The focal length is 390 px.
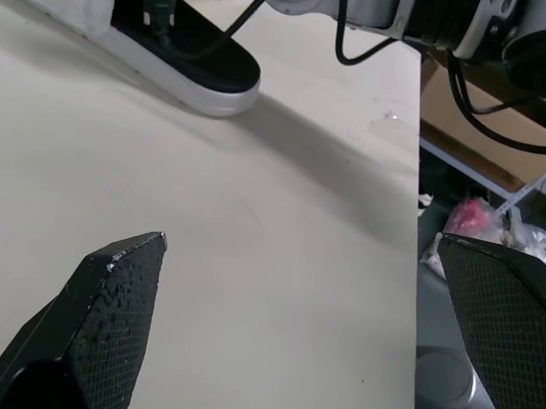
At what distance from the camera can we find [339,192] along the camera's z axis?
32.3 cm

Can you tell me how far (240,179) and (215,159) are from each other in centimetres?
2.4

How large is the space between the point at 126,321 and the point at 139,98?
26.5cm

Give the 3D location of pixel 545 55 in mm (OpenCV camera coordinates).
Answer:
(168, -92, 245)

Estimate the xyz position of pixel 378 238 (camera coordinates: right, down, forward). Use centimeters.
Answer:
(8.1, 2.6, 30.4)

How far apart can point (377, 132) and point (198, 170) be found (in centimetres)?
22.4

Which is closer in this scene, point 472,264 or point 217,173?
point 472,264

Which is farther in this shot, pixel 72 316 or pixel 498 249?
pixel 498 249

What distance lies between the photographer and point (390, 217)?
12.90 inches

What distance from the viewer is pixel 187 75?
0.295m

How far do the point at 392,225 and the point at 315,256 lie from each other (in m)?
0.091

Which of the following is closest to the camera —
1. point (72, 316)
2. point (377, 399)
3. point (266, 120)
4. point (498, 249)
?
point (72, 316)

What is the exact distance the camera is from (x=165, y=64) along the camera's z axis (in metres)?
0.297

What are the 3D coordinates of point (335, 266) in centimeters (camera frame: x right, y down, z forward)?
(4.2, 4.2, 26.7)

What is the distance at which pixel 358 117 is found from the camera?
16.77 inches

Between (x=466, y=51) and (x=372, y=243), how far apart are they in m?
0.149

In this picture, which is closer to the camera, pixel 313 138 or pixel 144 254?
pixel 144 254

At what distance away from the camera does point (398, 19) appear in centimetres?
27.4

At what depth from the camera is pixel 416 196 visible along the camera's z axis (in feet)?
1.200

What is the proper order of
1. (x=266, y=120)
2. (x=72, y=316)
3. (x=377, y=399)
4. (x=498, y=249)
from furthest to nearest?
(x=266, y=120)
(x=377, y=399)
(x=498, y=249)
(x=72, y=316)

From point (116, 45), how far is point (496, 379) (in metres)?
0.321

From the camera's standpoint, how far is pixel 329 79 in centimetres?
46.4

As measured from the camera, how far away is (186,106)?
0.320 meters
